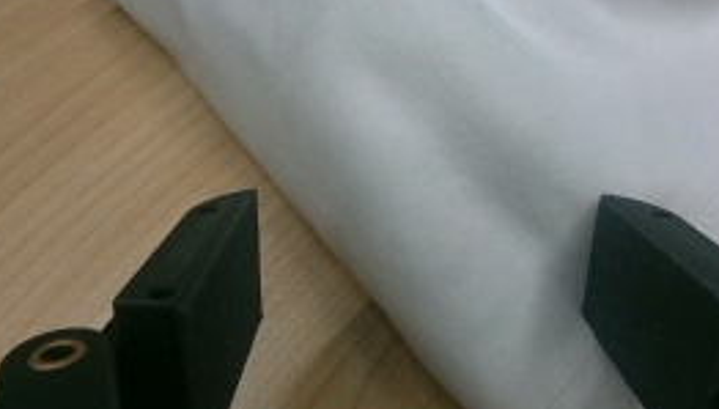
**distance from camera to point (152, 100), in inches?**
It's about 6 in away.

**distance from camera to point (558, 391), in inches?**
It's about 4 in away.

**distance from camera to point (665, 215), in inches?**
It's about 3 in away.

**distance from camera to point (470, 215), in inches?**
It's about 4 in away.

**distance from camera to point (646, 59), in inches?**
It's about 4 in away.

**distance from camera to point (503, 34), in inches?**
It's about 4 in away.

